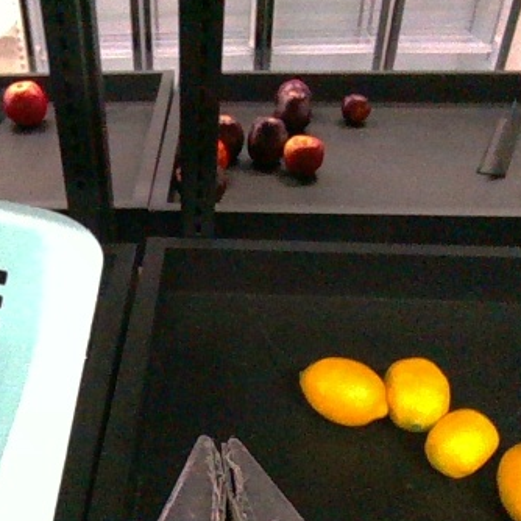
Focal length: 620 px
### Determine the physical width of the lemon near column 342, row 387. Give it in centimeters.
I'd put it at 8.2 cm.

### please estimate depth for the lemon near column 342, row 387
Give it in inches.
That's 25.0 in.

